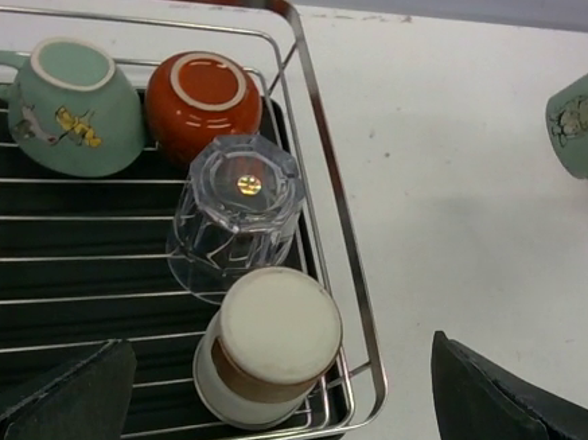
(1) From the jaws, how far left or right is the dish rack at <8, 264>?
A. 18.3cm to the left
B. 18.3cm to the right
Solution: A.
(2) Determine whether the large teal mug at <74, 109> is within 10cm of the end-effector fingertips.
A. No
B. Yes
Solution: A.
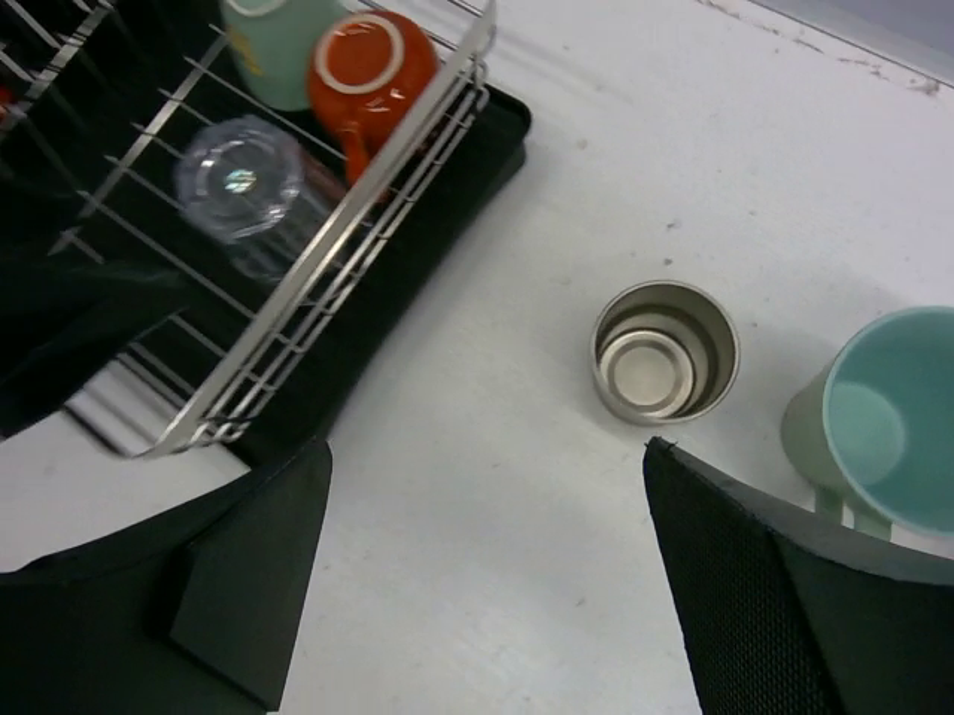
(3) From the jaws, how far left or right is the green mug at <273, 33>?
A. 12.7cm to the right
B. 12.7cm to the left
Solution: B.
(4) Determine whether the black tray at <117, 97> is within 20cm of the end-effector fingertips.
A. Yes
B. No
Solution: B.
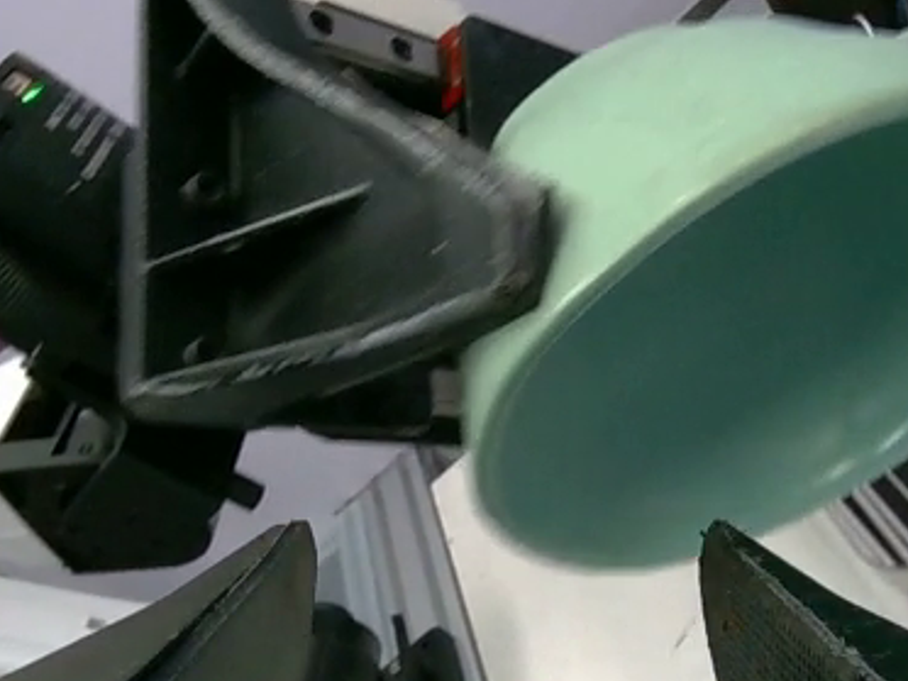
(5) From the jaws, how far left or right is the teal-green mug?
A. 5.5cm to the left
B. 5.5cm to the right
Solution: B.
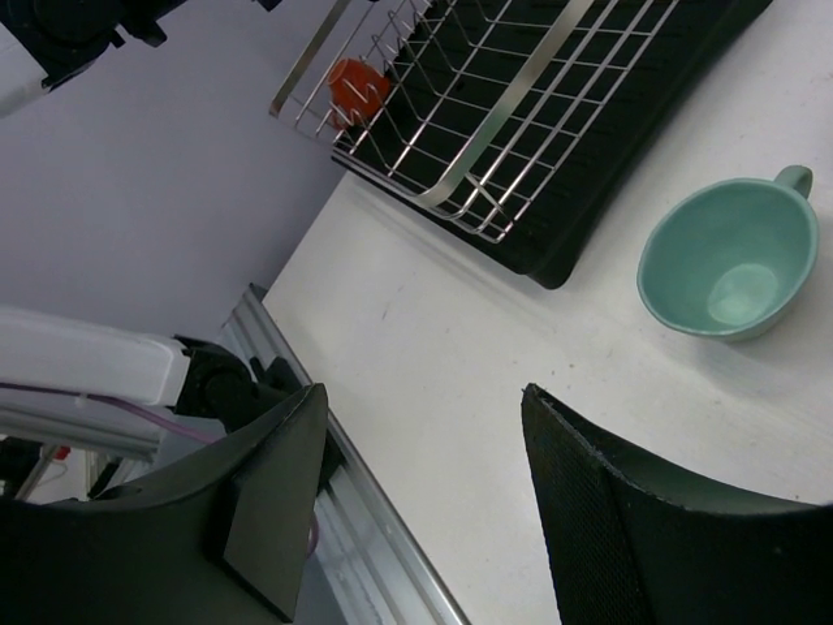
(6) From the jaws, how far left or right is the small teal cup?
A. 18.9cm to the left
B. 18.9cm to the right
Solution: B.
